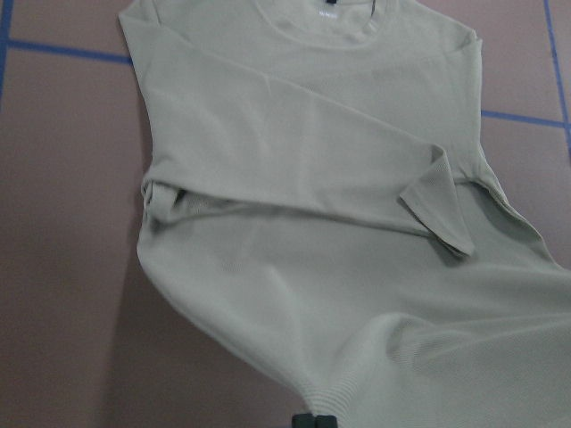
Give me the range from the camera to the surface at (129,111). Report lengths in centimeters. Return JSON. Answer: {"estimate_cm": 45.6}
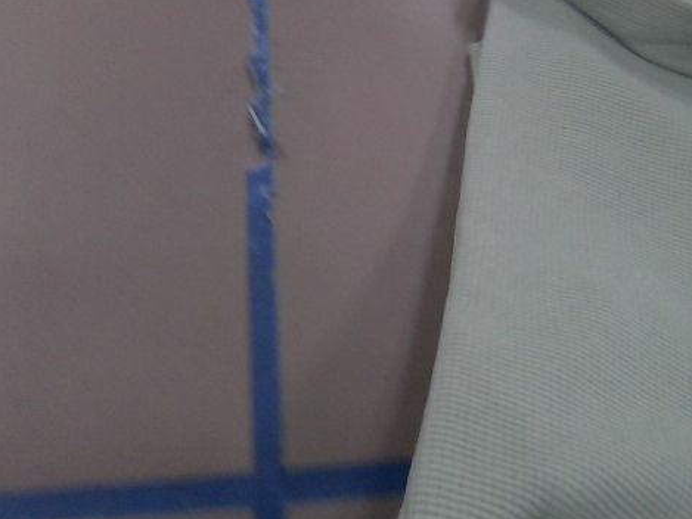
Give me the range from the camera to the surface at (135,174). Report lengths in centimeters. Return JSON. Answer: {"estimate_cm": 26.3}
